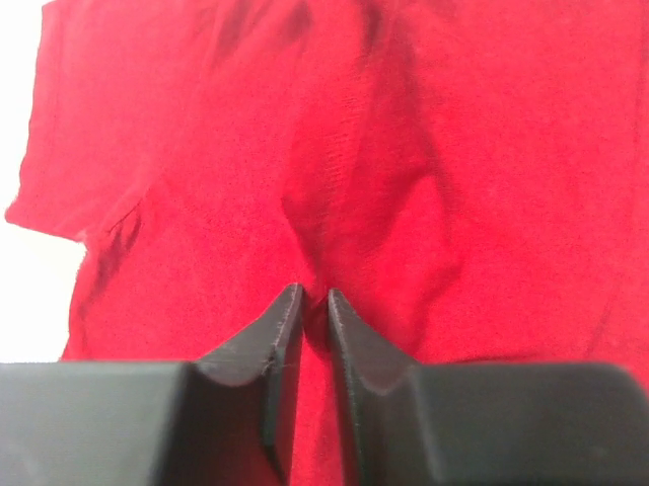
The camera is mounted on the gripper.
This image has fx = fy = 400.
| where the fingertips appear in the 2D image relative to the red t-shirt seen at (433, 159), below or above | below |
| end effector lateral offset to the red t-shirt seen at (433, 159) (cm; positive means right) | +5.4 |
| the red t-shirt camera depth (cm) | 18.0 |
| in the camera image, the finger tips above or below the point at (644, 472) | above |
